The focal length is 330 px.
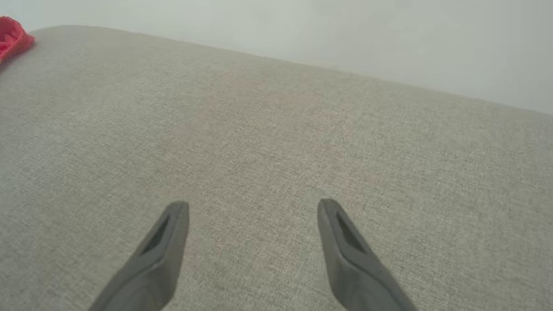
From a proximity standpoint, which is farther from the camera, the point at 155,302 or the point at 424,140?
the point at 424,140

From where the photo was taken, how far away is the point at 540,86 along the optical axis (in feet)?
1.319

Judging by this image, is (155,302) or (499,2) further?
(499,2)

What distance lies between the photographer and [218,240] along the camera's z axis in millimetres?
166

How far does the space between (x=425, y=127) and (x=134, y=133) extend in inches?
8.50

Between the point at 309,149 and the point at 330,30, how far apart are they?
323mm

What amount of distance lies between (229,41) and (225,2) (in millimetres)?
59

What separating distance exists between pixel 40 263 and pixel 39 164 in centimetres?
8.8

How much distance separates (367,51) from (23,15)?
2.812ft

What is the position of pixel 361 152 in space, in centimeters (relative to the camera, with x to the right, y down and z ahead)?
(5.7, -0.2, 22.0)

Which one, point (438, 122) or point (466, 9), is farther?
point (466, 9)

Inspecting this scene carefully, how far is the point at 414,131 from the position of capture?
0.794 feet

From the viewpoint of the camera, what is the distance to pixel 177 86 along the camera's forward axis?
0.301m

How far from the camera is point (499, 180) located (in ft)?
0.649

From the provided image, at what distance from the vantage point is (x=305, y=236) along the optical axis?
16.6cm

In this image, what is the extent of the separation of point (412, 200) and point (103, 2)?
728mm

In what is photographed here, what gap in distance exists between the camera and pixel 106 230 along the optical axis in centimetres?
17.4

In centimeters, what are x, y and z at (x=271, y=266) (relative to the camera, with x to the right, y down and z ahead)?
(-0.2, 5.4, 15.2)

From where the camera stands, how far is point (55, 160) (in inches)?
8.71

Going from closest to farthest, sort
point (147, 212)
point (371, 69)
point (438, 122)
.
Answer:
point (147, 212), point (438, 122), point (371, 69)

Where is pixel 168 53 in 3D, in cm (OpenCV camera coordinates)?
(-11.9, -11.2, 37.0)

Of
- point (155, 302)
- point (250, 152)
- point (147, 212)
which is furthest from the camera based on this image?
point (250, 152)

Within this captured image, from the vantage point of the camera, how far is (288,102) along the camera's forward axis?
276 mm
